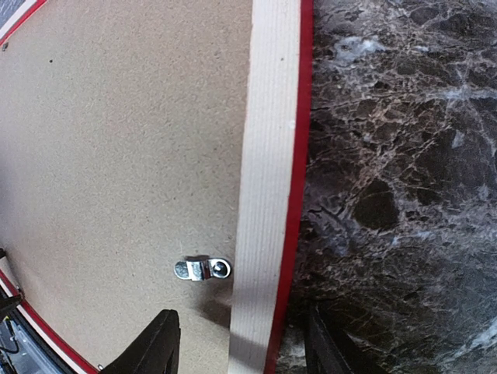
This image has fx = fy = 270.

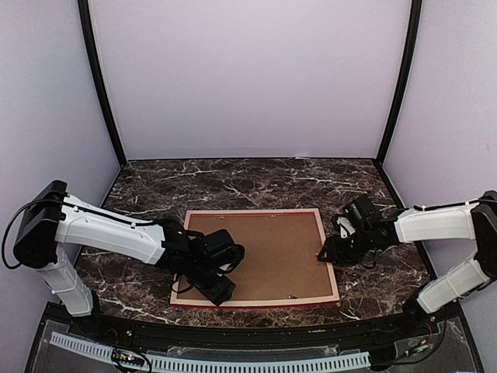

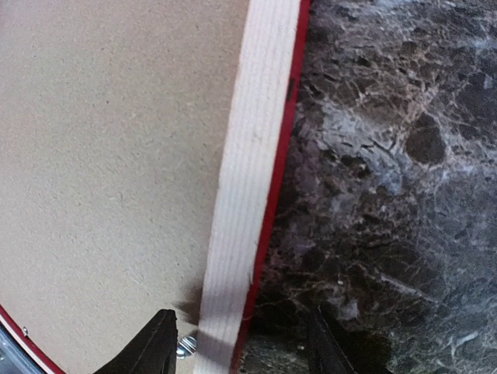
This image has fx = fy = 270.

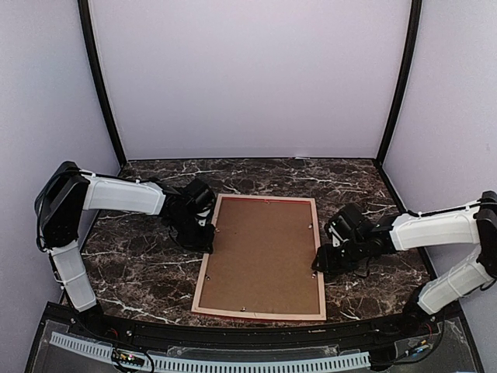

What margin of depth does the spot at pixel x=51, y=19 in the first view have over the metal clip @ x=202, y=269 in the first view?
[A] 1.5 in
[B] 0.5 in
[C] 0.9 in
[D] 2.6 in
A
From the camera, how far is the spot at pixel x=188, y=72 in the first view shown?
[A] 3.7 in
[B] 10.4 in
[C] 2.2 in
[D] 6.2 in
A
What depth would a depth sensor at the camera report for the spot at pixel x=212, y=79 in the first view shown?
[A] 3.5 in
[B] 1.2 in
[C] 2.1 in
A
